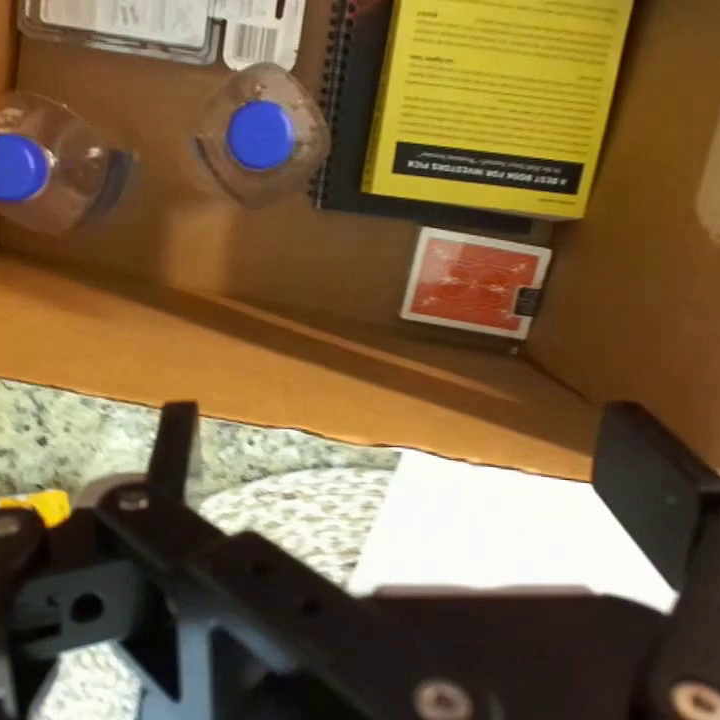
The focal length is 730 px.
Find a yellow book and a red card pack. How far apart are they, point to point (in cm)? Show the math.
Yellow book: pixel (501, 91), depth ≈ 45.7 cm
Red card pack: pixel (476, 283), depth ≈ 51.4 cm
Difference in the image plane ≈ 11.4 cm
Depth difference = 51.4 − 45.7 = 5.7 cm
Total distance = √(difference in the image plane² + depth difference²) = √(11.4² + 5.7²) = 12.7 cm
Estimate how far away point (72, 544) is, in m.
0.114
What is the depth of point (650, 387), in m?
0.372
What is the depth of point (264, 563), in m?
0.093
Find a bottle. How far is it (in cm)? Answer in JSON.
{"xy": [66, 170], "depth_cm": 35.9}
